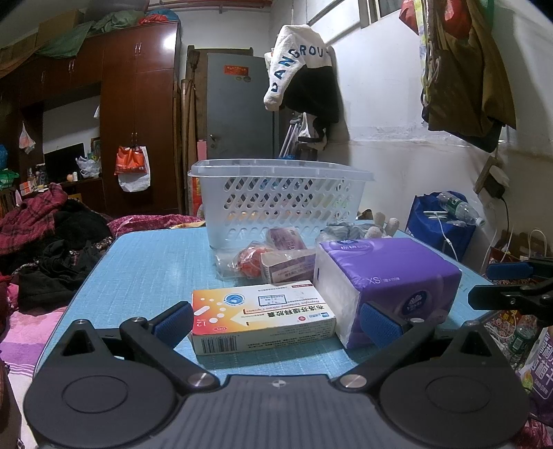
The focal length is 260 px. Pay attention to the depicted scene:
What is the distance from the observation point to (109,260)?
33.8 cm

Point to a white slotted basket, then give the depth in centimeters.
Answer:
(280, 197), 36.7 centimeters

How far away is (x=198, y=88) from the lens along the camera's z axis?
2.325 m

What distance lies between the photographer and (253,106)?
8.140ft

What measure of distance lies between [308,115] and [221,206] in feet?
4.271

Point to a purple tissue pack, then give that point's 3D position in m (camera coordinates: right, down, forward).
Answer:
(387, 280), at (0.085, 0.027, 0.184)

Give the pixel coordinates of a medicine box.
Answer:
(261, 316)

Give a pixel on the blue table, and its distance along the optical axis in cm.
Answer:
(145, 269), 32.2 cm

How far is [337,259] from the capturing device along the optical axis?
219 millimetres

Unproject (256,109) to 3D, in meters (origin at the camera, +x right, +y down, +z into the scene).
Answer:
(-0.210, -1.463, 2.507)

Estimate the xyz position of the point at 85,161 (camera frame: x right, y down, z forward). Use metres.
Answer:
(-1.923, -0.843, 1.974)

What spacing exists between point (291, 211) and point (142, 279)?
0.231 metres

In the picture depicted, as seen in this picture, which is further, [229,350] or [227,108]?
[227,108]

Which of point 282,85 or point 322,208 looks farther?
point 282,85

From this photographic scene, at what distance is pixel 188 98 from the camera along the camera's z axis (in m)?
2.301

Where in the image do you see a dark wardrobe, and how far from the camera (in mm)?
[138, 114], 1921 mm

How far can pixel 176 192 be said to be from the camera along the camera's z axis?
7.558 feet

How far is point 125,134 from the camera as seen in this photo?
195.2cm

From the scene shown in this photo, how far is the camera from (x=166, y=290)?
279 millimetres

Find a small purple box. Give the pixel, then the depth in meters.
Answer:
[287, 238], 0.329 meters

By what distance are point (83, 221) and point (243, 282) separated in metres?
1.189

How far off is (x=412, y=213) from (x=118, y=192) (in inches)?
95.04

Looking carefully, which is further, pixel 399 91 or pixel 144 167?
pixel 144 167
